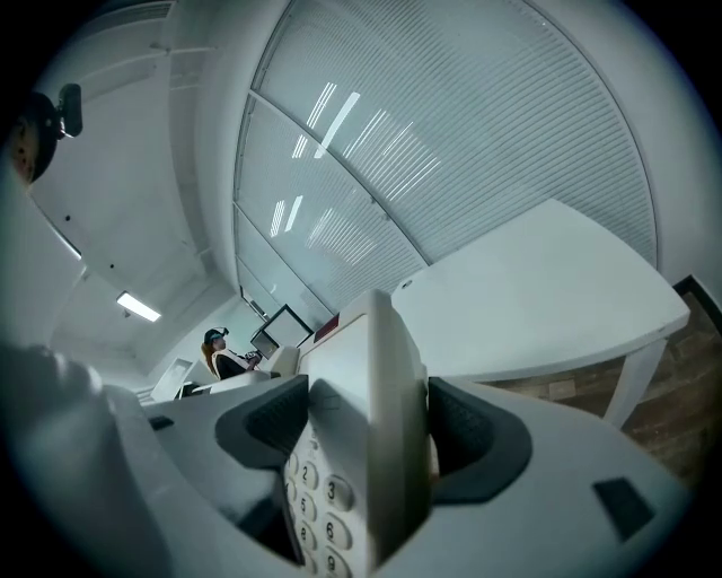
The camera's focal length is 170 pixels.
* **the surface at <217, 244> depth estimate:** 2.563 m.
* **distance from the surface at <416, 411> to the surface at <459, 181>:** 0.728 m.
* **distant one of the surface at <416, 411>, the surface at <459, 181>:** The surface at <459, 181>.
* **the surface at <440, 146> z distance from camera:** 0.479 m.
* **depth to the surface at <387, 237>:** 0.830 m.
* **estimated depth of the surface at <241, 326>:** 3.557 m.
